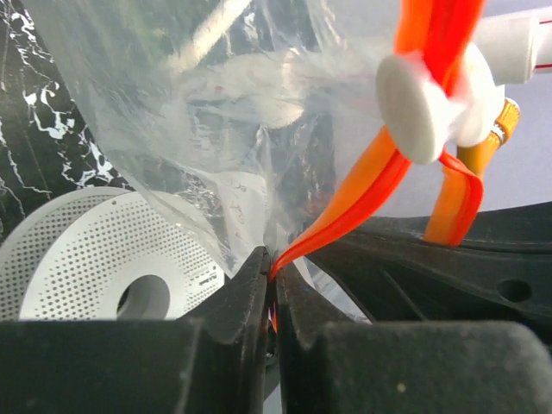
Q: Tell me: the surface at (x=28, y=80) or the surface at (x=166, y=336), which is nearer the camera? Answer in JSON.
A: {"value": "surface at (x=166, y=336)"}
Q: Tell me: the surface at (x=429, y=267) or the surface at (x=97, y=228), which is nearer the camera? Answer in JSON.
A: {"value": "surface at (x=429, y=267)"}
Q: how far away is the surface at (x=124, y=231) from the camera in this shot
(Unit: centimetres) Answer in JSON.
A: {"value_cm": 29.3}
